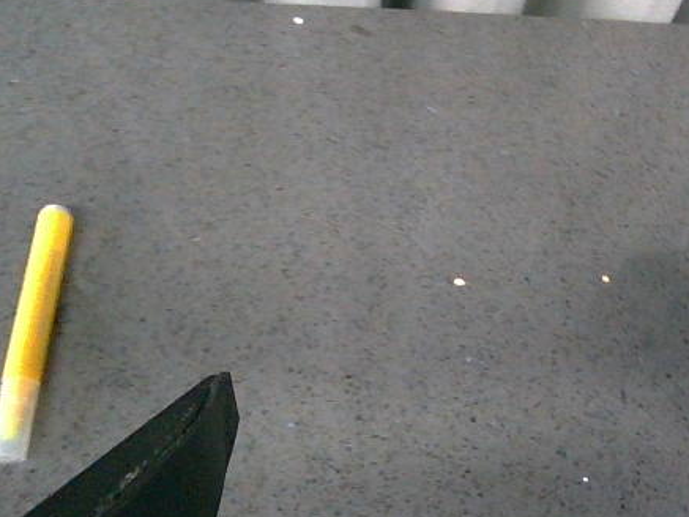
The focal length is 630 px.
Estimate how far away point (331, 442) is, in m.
0.293
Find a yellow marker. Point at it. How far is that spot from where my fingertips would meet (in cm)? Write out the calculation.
Where the fingertips would meet: at (482, 400), depth: about 10.2 cm
Yellow marker: at (54, 227), depth: about 32.5 cm
Ahead = object depth - fingertip depth = 32.5 - 10.2 = 22.3 cm
Right of the fingertips: about -20.3 cm
Down from the fingertips: about -4.2 cm
Straight-line distance = sqrt(ahead^2 + right^2 + down^2) = sqrt(22.3^2 + (-20.3)^2 + (-4.2)^2) = 30.4 cm
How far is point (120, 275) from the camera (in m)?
0.327
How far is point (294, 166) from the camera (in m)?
0.377
